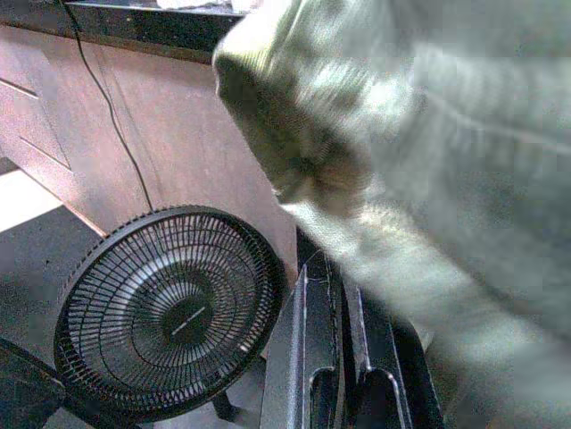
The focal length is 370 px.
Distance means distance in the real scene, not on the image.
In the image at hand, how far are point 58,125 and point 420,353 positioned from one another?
121.4 centimetres

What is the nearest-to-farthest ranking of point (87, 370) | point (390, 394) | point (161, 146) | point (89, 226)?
point (390, 394) → point (87, 370) → point (161, 146) → point (89, 226)

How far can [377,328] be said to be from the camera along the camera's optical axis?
0.240ft

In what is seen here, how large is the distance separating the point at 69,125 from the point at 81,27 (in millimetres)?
388

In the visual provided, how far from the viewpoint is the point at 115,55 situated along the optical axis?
0.648 metres

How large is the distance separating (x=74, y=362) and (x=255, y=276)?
273 mm

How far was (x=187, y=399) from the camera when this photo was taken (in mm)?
568

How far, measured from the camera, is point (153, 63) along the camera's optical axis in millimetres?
576

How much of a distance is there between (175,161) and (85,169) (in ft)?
1.755

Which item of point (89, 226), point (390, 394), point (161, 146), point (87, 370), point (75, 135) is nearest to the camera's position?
point (390, 394)

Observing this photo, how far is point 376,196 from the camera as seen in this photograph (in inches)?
3.06

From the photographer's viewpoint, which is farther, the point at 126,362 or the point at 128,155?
the point at 128,155

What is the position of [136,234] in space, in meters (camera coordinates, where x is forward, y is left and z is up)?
(0.501, 0.210, -0.030)

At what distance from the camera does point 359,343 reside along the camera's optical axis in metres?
0.071

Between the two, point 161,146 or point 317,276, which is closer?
point 317,276

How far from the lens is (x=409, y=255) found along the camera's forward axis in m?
0.076

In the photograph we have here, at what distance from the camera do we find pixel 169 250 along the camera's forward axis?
533 mm

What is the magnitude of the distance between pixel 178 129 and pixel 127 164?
28.7 cm

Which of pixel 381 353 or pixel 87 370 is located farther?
pixel 87 370

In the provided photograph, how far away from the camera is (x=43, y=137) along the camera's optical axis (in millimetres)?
1210

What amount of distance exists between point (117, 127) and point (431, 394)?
84.5 cm

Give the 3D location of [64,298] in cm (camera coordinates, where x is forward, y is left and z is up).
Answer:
(45.8, 28.3, -10.8)

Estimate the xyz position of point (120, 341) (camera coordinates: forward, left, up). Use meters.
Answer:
(0.508, 0.234, -0.179)
